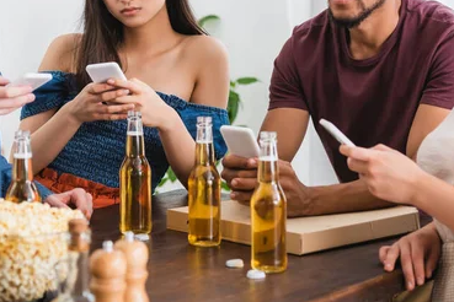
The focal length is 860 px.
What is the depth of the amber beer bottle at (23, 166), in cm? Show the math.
Opposite edges: (18, 130), (23, 202)
Actual span ~ 13.6 cm
Span in pixels = sqrt((23 - 18)**2 + (202 - 130)**2) = 72 px
Distance from the camera = focal length * actual span / span in pixels = 860 * 13.6 / 72 = 162.4 cm
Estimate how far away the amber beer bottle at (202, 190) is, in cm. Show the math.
Opposite edges: (204, 116), (204, 247)
Actual span ~ 28.2 cm
Span in pixels = 247 - 116 = 131 px
Distance from the camera = focal length * actual span / span in pixels = 860 * 28.2 / 131 = 185.1 cm
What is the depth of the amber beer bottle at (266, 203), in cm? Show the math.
Opposite edges: (265, 132), (268, 274)
Actual span ~ 26.8 cm
Span in pixels = sqrt((268 - 265)**2 + (274 - 132)**2) = 142 px
Distance from the camera = focal length * actual span / span in pixels = 860 * 26.8 / 142 = 162.3 cm
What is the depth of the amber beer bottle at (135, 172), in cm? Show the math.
Opposite edges: (134, 111), (136, 234)
Actual span ~ 28.0 cm
Span in pixels = sqrt((136 - 134)**2 + (234 - 111)**2) = 123 px
Distance from the camera = focal length * actual span / span in pixels = 860 * 28.0 / 123 = 195.8 cm
